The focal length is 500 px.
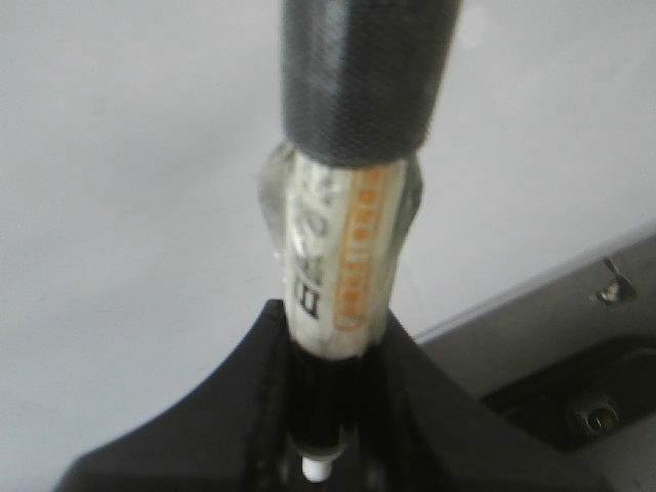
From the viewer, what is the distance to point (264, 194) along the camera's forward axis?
0.086 m

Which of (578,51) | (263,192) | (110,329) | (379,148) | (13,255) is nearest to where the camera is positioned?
(379,148)

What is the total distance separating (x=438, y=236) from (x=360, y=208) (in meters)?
0.234

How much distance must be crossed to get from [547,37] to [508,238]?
144mm

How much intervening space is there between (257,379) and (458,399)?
1.27 inches

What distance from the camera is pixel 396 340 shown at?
9.9 centimetres

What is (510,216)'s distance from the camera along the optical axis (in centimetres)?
30.5

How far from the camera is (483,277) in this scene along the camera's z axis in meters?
0.350

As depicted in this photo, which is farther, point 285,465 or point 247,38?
point 247,38

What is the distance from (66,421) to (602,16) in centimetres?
34.5

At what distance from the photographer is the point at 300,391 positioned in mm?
101

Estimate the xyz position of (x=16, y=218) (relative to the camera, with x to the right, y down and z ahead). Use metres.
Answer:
(-0.117, -0.002, 0.189)

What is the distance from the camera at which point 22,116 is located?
0.162m

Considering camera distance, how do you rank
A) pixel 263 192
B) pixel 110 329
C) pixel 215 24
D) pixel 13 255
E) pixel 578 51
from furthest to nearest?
pixel 110 329 > pixel 578 51 > pixel 13 255 > pixel 215 24 > pixel 263 192

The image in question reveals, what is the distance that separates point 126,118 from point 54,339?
0.131m

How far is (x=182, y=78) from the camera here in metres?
0.171

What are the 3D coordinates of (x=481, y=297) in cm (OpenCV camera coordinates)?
(11.2, 5.5, 36.9)

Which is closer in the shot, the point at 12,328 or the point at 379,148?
the point at 379,148

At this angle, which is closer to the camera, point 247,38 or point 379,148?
point 379,148

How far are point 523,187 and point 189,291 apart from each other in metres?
0.192

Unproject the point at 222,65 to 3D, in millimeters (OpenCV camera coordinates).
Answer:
(-36, -54, 172)

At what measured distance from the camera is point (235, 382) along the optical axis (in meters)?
0.081

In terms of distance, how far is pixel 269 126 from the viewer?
0.197 metres
